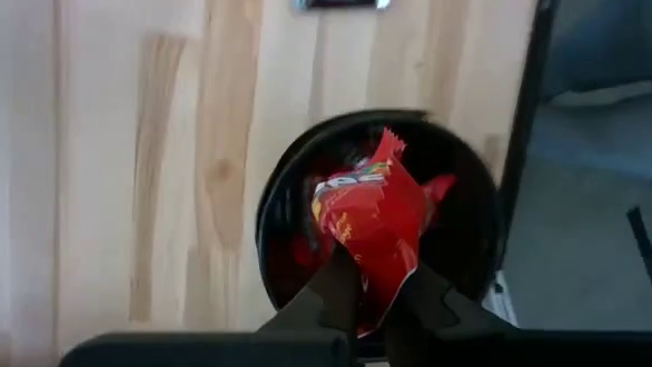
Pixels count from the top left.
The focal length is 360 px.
- point <223, 164> distance from viewpoint: 294 mm.
- point <229, 48> to point <198, 103> straight line: 49 mm.
- distance from camera to point <198, 103>: 284 mm.
- depth reading for point <489, 278>: 216 mm.
- dist point <489, 278> to point <223, 164>: 212 mm.
